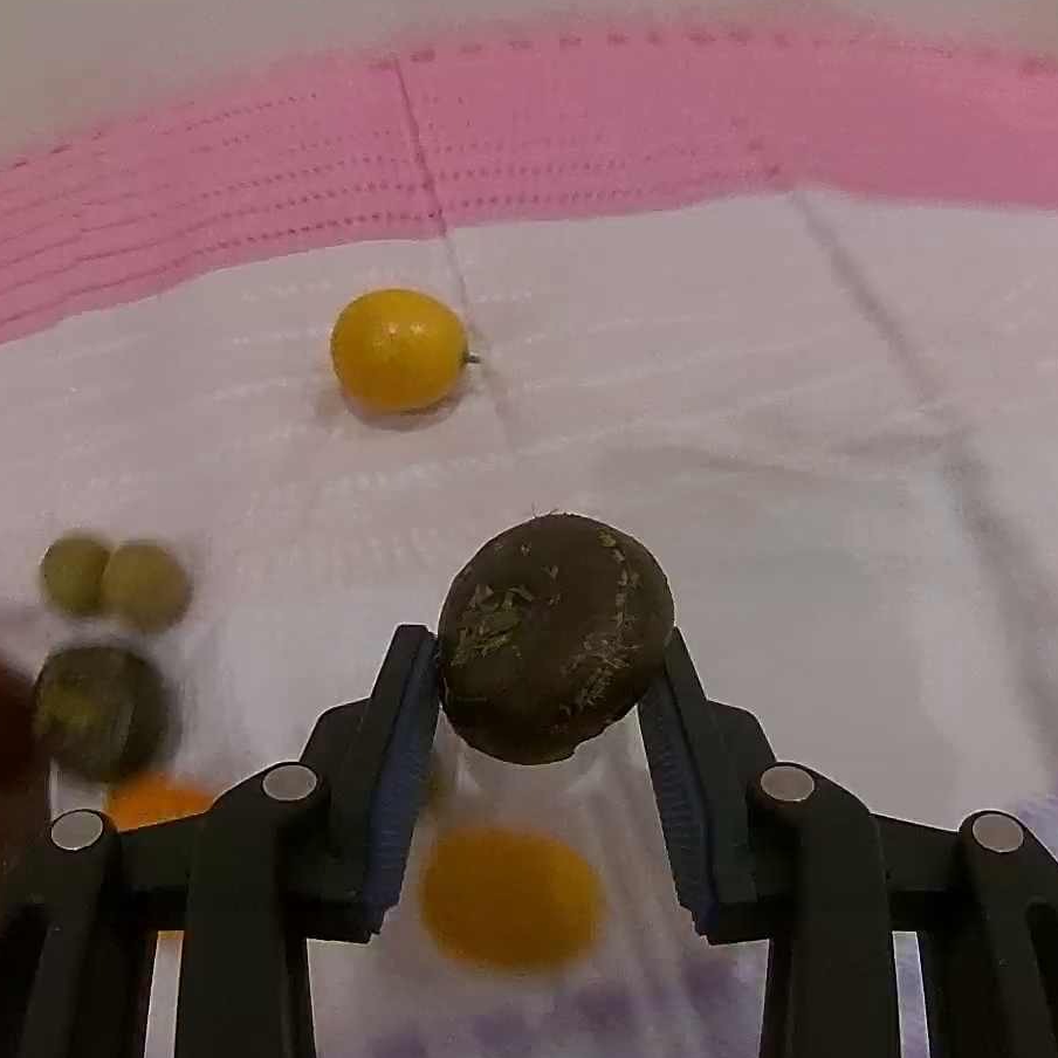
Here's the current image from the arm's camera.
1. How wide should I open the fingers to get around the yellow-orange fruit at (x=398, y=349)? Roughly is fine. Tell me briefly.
Something like 4 cm.
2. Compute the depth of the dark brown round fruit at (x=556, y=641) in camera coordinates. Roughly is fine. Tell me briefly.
Estimated at 11 cm.
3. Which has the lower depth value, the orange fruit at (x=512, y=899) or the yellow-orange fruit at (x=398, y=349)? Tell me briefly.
The orange fruit.
